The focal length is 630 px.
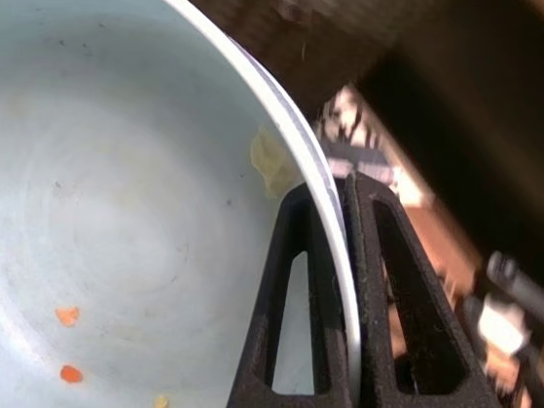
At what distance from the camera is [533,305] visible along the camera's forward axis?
558mm

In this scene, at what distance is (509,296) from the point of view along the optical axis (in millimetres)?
562

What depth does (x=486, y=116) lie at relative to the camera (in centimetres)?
76.4

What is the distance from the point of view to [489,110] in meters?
0.760

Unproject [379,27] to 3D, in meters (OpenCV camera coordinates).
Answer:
(0.086, -0.142, 0.508)

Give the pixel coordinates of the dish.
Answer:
(3, 239)

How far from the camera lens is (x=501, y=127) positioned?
29.33 inches

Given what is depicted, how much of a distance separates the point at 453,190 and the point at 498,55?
0.568 ft

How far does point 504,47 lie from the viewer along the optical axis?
74.8cm

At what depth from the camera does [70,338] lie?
18.4 cm

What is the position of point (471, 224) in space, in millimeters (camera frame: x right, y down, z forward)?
(249, 27, 775)

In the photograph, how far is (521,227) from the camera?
716 millimetres
